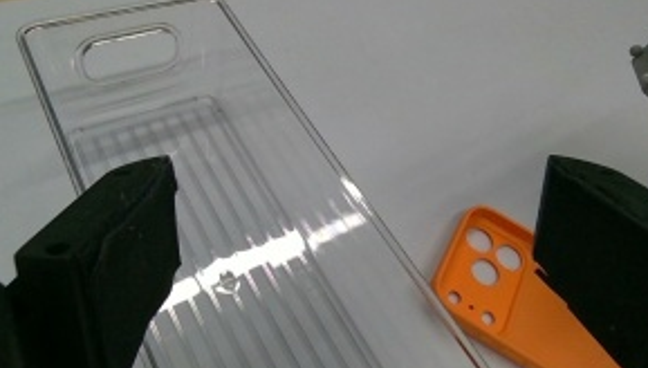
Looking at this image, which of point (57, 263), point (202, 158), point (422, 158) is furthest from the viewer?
point (422, 158)

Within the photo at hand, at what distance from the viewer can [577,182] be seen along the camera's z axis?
8.9cm

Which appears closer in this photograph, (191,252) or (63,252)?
(63,252)

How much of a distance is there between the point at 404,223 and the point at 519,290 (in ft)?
0.240

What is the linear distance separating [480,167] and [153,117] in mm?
211

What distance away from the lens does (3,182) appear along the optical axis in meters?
0.253

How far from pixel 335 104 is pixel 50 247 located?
0.903 feet

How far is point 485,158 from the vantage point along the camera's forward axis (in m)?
0.328

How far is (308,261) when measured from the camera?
25.8 centimetres

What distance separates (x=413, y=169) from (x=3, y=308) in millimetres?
268

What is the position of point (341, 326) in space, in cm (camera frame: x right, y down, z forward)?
(0.9, 7.1, 24.1)

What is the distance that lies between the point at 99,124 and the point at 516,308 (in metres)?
0.258

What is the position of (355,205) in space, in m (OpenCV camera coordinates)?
(0.013, 0.009, 0.202)

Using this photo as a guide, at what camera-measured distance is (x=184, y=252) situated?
248 mm

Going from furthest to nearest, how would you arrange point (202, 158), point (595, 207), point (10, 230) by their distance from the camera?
point (202, 158)
point (10, 230)
point (595, 207)

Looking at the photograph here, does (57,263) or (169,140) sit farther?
(169,140)

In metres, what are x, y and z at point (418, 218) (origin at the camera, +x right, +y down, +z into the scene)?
(0.056, 0.021, 0.289)

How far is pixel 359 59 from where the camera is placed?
364mm

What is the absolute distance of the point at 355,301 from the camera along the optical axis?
250 mm

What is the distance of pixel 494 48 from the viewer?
0.404 meters

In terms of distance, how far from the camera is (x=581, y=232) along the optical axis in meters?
0.089

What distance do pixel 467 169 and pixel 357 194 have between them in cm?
14.4

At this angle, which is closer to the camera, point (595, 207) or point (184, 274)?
point (595, 207)
